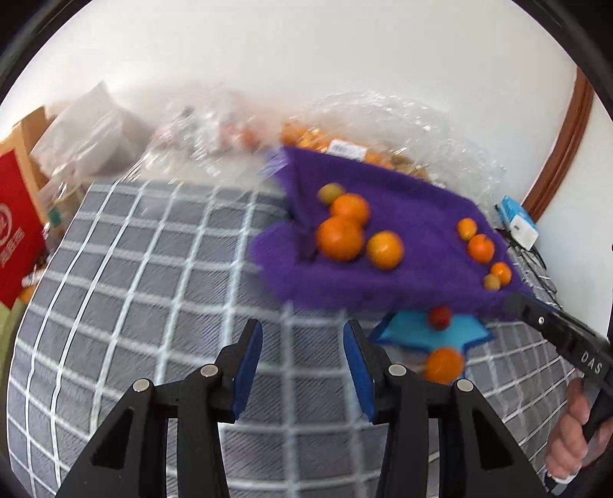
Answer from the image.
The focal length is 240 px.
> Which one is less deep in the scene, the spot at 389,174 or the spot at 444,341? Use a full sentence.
Depth-wise, of the spot at 389,174 and the spot at 444,341, the nearer is the spot at 444,341.
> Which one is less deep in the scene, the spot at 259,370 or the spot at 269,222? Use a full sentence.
Depth-wise, of the spot at 259,370 and the spot at 269,222, the nearer is the spot at 259,370.
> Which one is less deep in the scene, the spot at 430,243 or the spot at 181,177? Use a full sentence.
Depth-wise, of the spot at 430,243 and the spot at 181,177, the nearer is the spot at 181,177.
